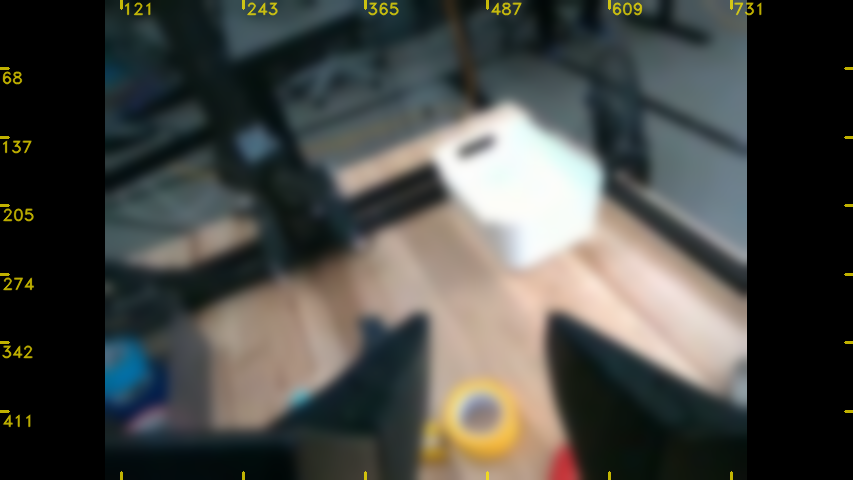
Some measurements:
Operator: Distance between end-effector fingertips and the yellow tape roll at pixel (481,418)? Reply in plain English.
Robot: From the fingertips, the distance to the yellow tape roll at pixel (481,418) comes to 12.4 inches.
